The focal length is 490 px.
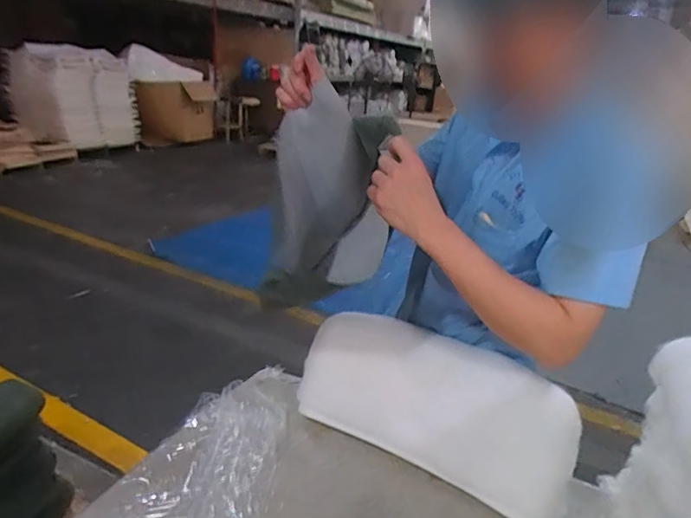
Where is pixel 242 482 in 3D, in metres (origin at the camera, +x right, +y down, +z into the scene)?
(-0.165, 0.356, 0.784)

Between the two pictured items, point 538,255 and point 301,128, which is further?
point 301,128

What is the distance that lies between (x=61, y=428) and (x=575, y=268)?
6.326 feet

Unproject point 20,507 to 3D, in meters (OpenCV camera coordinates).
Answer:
(-0.821, 0.626, 1.239)

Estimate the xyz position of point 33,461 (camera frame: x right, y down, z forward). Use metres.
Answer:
(-0.808, 0.523, 1.271)

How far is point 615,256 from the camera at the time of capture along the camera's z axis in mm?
683

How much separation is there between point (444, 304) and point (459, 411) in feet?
0.593

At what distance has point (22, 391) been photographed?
138.6cm

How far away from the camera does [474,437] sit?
801mm

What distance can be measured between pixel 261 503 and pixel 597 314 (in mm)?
570

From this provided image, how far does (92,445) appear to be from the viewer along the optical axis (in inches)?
74.46

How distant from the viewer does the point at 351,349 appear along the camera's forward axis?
0.887 m

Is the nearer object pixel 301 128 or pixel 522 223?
pixel 522 223

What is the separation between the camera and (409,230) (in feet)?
2.291

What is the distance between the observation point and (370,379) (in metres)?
0.873

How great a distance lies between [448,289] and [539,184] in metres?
0.228

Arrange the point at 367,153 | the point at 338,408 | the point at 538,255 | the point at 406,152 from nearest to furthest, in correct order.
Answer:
the point at 406,152, the point at 538,255, the point at 367,153, the point at 338,408

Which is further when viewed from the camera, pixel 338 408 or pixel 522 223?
pixel 338 408

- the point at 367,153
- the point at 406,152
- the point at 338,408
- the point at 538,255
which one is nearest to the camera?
the point at 406,152

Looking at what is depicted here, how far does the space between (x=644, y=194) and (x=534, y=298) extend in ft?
0.667

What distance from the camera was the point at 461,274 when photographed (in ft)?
2.349

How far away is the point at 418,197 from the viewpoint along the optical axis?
65.6cm

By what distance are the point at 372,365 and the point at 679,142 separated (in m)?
0.568
